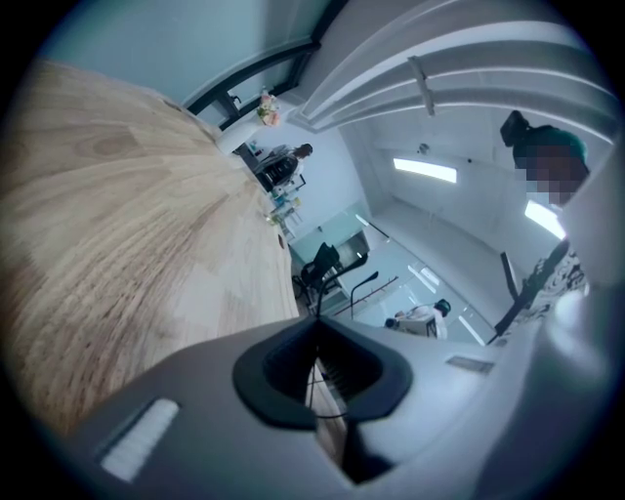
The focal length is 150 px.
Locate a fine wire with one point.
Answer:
[314,381]

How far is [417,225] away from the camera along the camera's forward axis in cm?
328.3

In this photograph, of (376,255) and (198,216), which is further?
(376,255)

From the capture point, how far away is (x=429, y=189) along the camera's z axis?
8.862ft

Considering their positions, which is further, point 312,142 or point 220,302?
point 312,142

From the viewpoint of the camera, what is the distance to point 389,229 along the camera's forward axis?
3.691 meters

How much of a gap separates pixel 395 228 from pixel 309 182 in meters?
2.505

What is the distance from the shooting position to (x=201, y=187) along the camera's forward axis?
0.273 meters

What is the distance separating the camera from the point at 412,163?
2.057 meters

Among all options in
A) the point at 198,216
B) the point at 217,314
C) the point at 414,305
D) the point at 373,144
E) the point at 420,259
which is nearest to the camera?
the point at 217,314

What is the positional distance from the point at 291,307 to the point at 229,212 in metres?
0.289

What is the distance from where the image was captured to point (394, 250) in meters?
3.181

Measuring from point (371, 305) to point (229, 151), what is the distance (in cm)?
295.7

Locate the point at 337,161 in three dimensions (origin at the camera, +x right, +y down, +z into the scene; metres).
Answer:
(0.516, -1.899, 3.134)

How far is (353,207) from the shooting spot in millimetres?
3878

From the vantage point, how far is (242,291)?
0.225 metres

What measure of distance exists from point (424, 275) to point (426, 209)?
5.920ft

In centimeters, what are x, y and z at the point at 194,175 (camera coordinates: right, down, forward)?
(-27.7, -15.8, 26.8)
